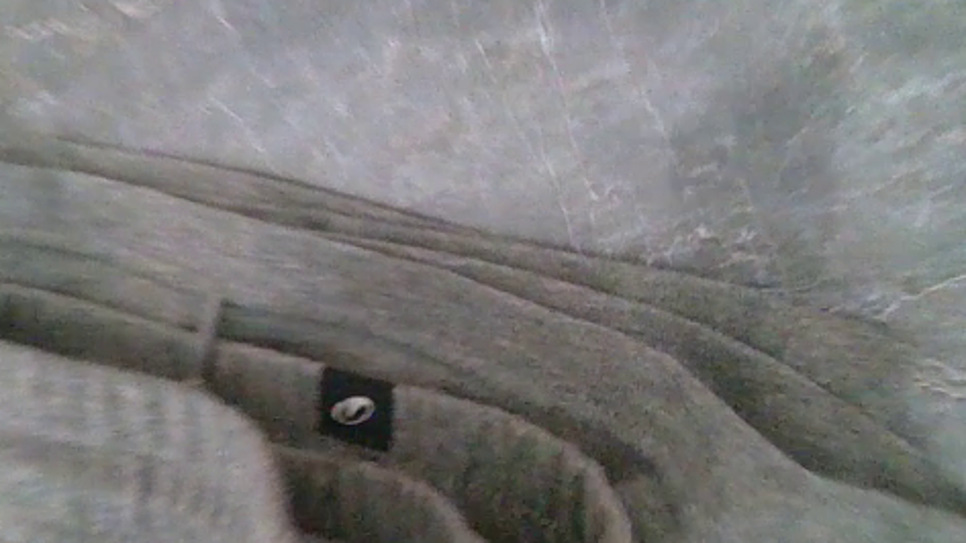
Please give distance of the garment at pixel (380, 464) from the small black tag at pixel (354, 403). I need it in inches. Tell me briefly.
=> I get 0.6 inches.
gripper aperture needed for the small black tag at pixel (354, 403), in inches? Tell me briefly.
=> 0.7 inches or so.
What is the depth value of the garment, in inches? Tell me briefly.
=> About 6.7 inches.
